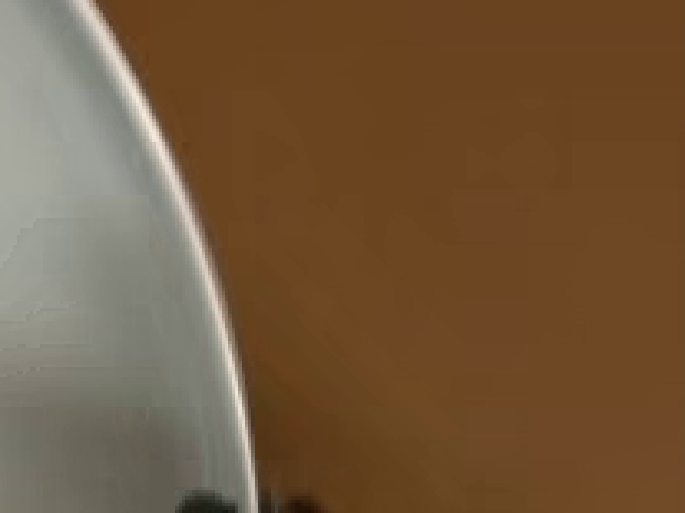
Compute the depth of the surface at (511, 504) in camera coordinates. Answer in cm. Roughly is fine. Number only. 41
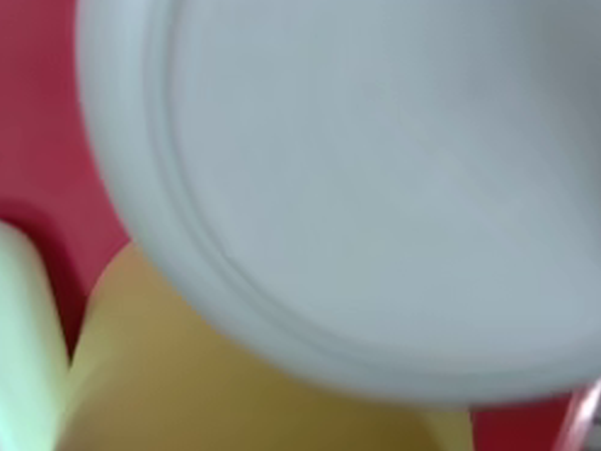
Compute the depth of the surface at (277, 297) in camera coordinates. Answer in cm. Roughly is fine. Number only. 6
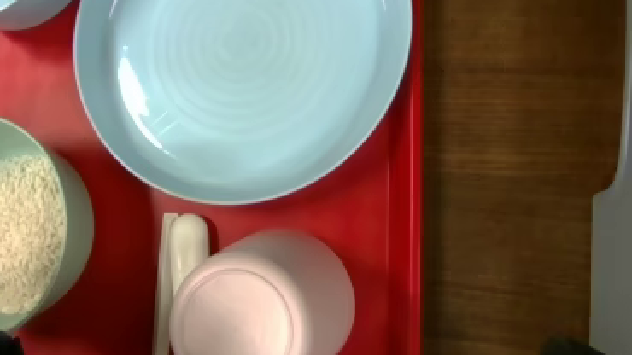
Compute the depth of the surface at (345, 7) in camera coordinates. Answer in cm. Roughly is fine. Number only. 30
